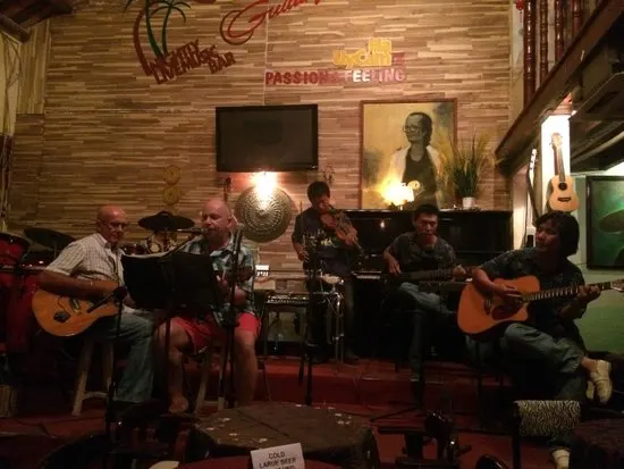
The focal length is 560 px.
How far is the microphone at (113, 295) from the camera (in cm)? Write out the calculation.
Edges: (88, 312), (126, 288)
Physical size across the view ~ 25.6 cm
Apparent size = sqrt((126 - 88)**2 + (312 - 288)**2) = 45 px
Depth = focal length * physical size / apparent size = 560 * 25.6 / 45 = 318.6 cm
